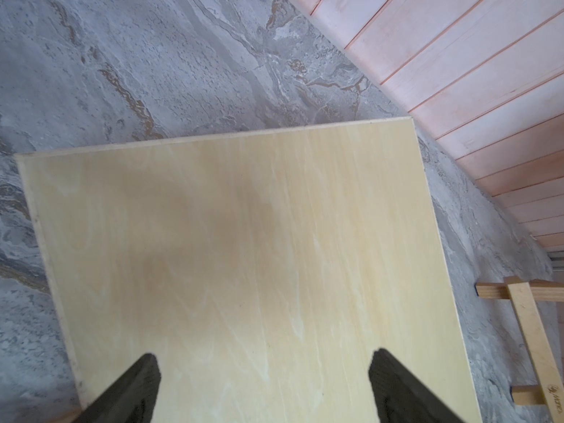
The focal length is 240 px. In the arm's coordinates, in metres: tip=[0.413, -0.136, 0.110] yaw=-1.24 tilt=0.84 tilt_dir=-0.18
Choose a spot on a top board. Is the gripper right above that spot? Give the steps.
Top board: pixel (241, 254)
Where the gripper would land: (219, 334)
Gap right in the picture: about 0.011 m
Gap up in the picture: about 0.045 m
Picture right, in the arm's axes = (cos(yaw), sin(yaw)) = (cos(-1.24), sin(-1.24)) = (0.325, -0.946)
Picture up, in the arm's axes = (-sin(yaw), cos(yaw)) = (0.946, 0.325)
Move = gap right * picture right + gap up * picture up = 0.011 * (0.325, -0.946) + 0.045 * (0.946, 0.325) = (0.046, 0.004) m
Goal = tip + move = (0.413, -0.136) + (0.046, 0.004) = (0.459, -0.132) m
Length of the move = sqrt(0.046^2 + 0.004^2) = 0.046 m
Lined up (within 0.02 m)? 0.046 >= 0.02, so no
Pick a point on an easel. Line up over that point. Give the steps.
Easel: pixel (553, 393)
Where the gripper would land: (219, 334)
Gap right in the picture: about 0.433 m
Gap up in the picture: about -0.099 m
Picture right, in the arm's axes = (cos(yaw), sin(yaw)) = (cos(-1.24), sin(-1.24)) = (0.325, -0.946)
Picture up, in the arm's axes = (-sin(yaw), cos(yaw)) = (0.946, 0.325)
Move = gap right * picture right + gap up * picture up = 0.433 * (0.325, -0.946) + (-0.099) * (0.946, 0.325) = (0.047, -0.442) m
Goal = tip + move = (0.413, -0.136) + (0.047, -0.442) = (0.460, -0.578) m
Length of the move = sqrt(0.047^2 + (-0.442)^2) = 0.444 m
Lined up before the move (within 0.02 m)? 0.444 >= 0.02, so no
